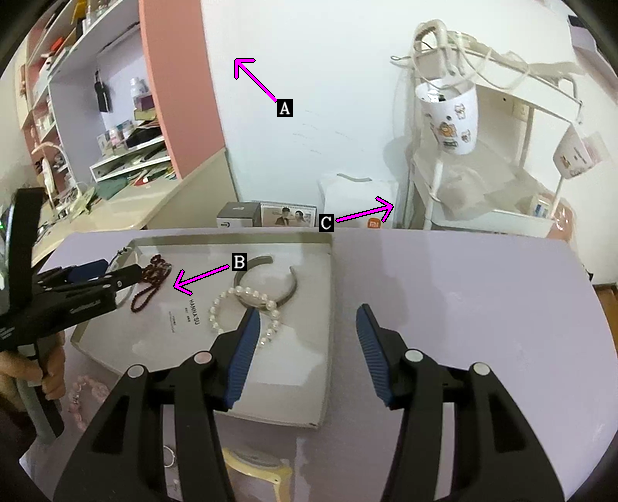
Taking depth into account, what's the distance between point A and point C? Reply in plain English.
About 635 millimeters, straight-line.
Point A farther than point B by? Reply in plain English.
Point A is 252 millimeters farther back.
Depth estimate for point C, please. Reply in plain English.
About 661 millimeters.
